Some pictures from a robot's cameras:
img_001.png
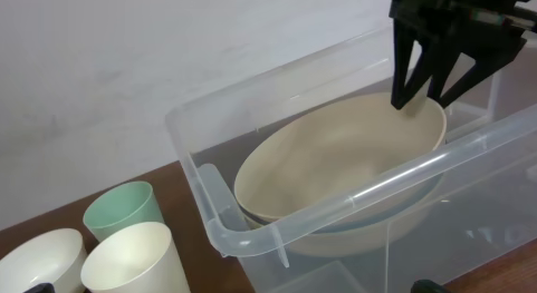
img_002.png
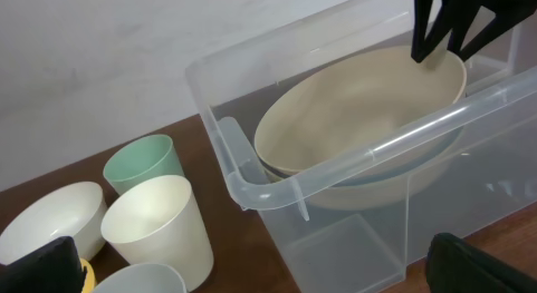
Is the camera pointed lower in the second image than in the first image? yes
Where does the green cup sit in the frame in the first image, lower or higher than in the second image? lower
